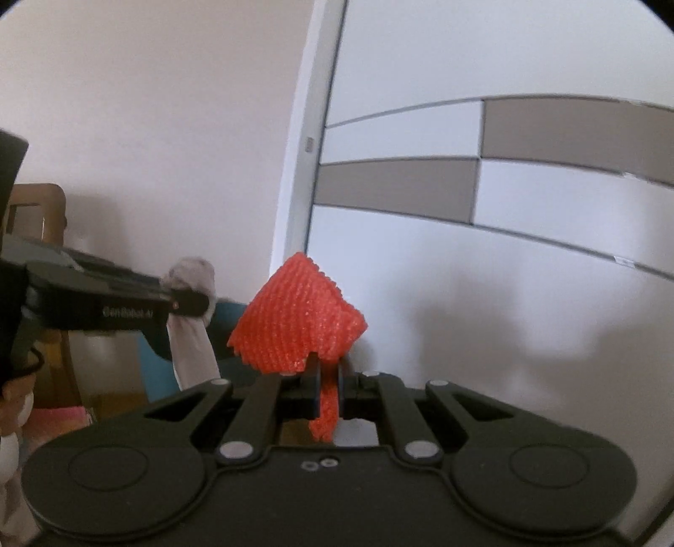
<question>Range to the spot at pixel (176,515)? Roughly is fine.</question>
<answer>4 cm.</answer>
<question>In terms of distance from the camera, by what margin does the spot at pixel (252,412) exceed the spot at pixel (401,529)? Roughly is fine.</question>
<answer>4 cm.</answer>
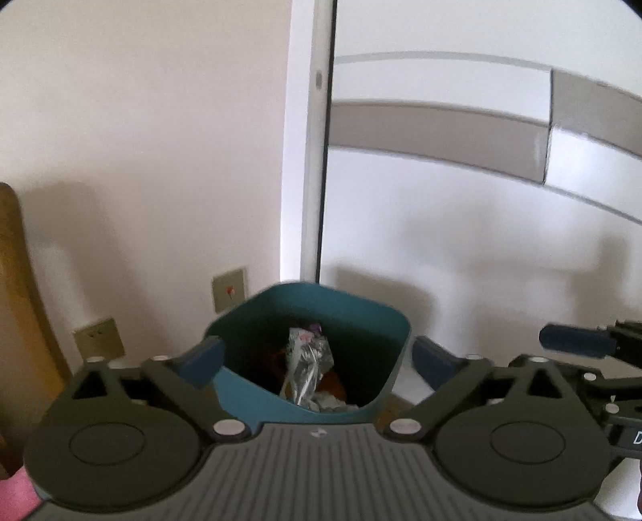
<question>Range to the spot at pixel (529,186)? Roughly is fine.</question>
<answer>38 cm.</answer>
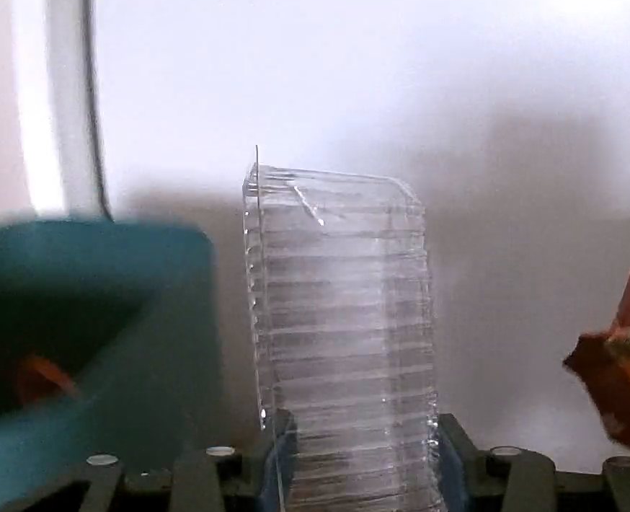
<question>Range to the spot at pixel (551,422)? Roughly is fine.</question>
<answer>48 cm.</answer>
